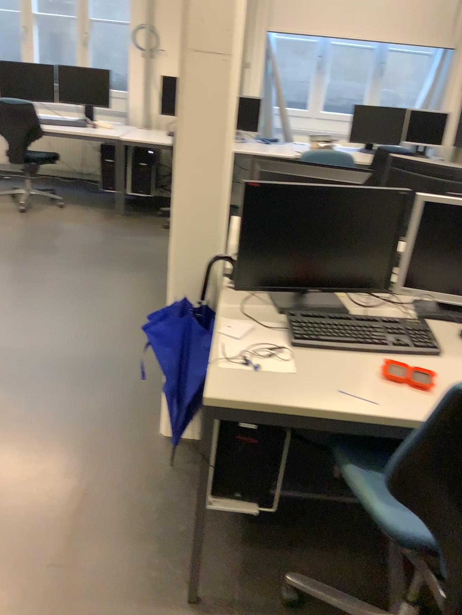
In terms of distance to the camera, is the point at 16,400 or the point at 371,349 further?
the point at 16,400

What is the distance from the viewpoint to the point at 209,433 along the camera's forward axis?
4.60ft

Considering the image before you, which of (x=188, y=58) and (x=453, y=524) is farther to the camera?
(x=188, y=58)

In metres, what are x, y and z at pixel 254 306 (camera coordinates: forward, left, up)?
(1.80, -0.08, 0.00)

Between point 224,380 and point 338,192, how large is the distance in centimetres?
74

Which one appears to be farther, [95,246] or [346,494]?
[95,246]

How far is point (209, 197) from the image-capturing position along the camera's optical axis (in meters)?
1.86

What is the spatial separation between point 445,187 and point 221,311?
1047 millimetres

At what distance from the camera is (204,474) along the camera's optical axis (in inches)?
63.6

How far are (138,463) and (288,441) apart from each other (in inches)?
28.0

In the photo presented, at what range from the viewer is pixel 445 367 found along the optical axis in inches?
60.0

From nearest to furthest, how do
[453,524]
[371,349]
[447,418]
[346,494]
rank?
[447,418] → [453,524] → [371,349] → [346,494]

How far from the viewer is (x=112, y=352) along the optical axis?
2.88 m

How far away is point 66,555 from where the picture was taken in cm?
171

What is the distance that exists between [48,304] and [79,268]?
62cm

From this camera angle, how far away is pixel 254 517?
1.91 meters

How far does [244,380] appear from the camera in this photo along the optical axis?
1.39m

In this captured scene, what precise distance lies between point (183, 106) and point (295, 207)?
0.50 m

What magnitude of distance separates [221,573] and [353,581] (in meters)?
0.42

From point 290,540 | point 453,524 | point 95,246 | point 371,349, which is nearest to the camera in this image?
point 453,524

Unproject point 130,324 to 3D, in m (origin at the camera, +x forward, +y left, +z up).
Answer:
(3.19, 0.59, -0.10)

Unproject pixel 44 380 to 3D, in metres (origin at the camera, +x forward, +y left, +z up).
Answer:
(2.58, 0.89, -0.35)

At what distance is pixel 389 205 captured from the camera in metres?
1.78
